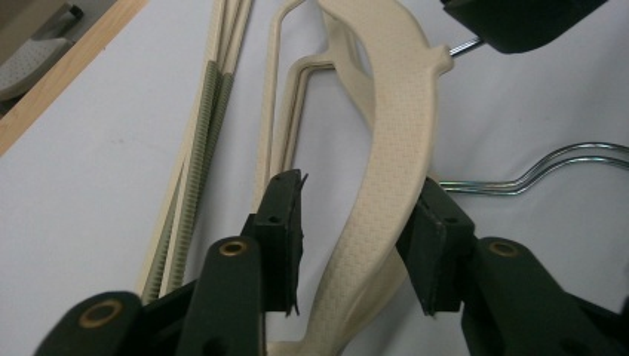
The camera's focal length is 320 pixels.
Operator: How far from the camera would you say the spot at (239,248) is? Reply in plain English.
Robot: The spot at (239,248) is at a depth of 72 millimeters.
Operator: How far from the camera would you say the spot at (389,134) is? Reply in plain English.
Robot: The spot at (389,134) is at a depth of 89 millimeters.
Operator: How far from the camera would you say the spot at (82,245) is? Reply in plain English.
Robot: The spot at (82,245) is at a depth of 180 millimeters.
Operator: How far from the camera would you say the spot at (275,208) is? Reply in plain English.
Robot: The spot at (275,208) is at a depth of 81 millimeters.
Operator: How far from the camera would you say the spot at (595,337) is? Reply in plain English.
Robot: The spot at (595,337) is at a depth of 49 millimeters.
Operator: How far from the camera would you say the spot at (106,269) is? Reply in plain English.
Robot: The spot at (106,269) is at a depth of 168 millimeters.
